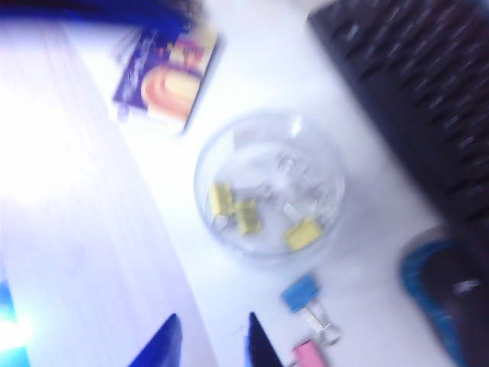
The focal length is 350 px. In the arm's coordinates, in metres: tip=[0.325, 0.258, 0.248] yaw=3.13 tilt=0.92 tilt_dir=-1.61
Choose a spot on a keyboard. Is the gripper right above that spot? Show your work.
Keyboard: at (411, 57)
Going straight down, the gripper lands at: (229, 317)
Error right in the image ≈ 0.145 m
Error up in the image ≈ 0.204 m
Image right, in the arm's axes = (cos(yaw), sin(yaw)) = (cos(3.13), sin(3.13)) = (-1.000, 0.012)
Image up, in the arm's axes = (-sin(yaw), cos(yaw)) = (-0.012, -1.000)
Move = error right × image right + error up × image up = 0.145 × (-1.000, 0.012) + 0.204 × (-0.012, -1.000) = (-0.147, -0.202) m
Target = tip + move = (0.325, 0.258) + (-0.147, -0.202) = (0.178, 0.056) m
Distance to move = √((-0.147)² + (-0.202)²) = 0.250 m
Lined up (within 0.02 m)? 0.250 ≥ 0.02, so no
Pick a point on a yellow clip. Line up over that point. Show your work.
Yellow clip: at (306, 231)
Going straight down, the gripper lands at: (229, 317)
Error right in the image ≈ 0.059 m
Error up in the image ≈ 0.064 m
Image right, in the arm's axes = (cos(yaw), sin(yaw)) = (cos(3.13), sin(3.13)) = (-1.000, 0.012)
Image up, in the arm's axes = (-sin(yaw), cos(yaw)) = (-0.012, -1.000)
Move = error right × image right + error up × image up = 0.059 × (-1.000, 0.012) + 0.064 × (-0.012, -1.000) = (-0.060, -0.063) m
Target = tip + move = (0.325, 0.258) + (-0.060, -0.063) = (0.265, 0.195) m
Distance to move = √((-0.060)² + (-0.063)²) = 0.087 m
Lined up to begin with (within 0.02 m)? 0.087 ≥ 0.02, so no
